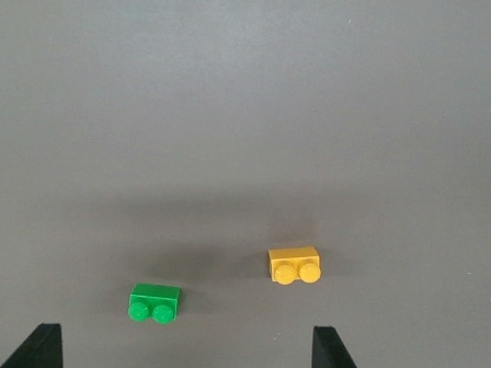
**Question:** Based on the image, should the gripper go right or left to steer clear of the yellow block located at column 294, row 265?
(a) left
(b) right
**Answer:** (a) left

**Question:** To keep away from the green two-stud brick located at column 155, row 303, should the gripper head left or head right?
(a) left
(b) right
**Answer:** (b) right

